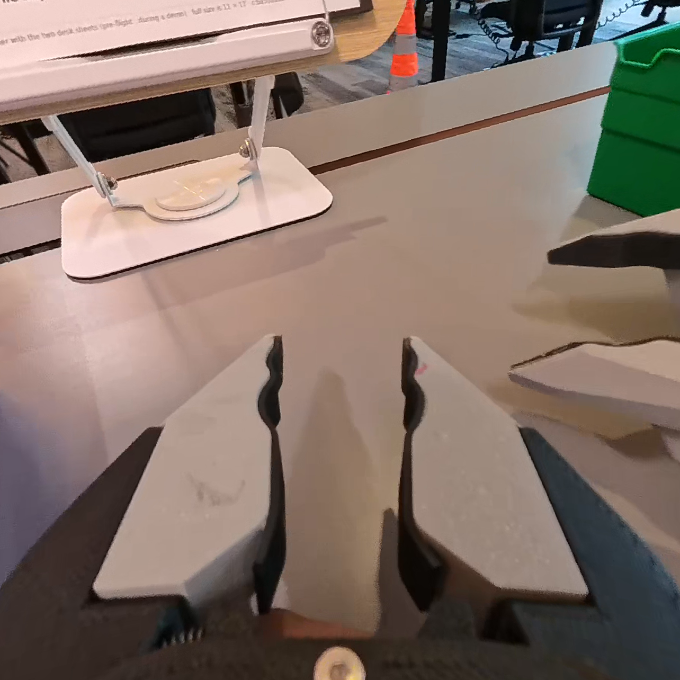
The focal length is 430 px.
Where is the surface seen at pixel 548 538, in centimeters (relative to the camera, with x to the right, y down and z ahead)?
(3.4, 3.3, 6.7)

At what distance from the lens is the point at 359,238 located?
344mm

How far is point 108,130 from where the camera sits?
149.6 cm

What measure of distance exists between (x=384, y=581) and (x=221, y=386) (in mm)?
108

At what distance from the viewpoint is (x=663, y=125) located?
0.30m

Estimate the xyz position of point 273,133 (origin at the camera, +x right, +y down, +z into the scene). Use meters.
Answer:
(-0.078, -0.238, 0.526)

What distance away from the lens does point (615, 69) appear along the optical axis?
306 millimetres

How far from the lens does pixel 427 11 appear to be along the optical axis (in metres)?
4.62

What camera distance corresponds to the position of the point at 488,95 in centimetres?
56.5

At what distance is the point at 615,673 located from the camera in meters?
0.05

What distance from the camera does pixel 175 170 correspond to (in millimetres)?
454

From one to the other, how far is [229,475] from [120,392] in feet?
0.64

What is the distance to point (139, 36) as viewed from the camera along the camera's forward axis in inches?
9.82

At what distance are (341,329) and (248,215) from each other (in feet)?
0.55

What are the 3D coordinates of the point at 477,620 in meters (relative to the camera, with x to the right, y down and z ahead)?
(0.021, 0.044, 0.062)

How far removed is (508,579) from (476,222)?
12.75 inches
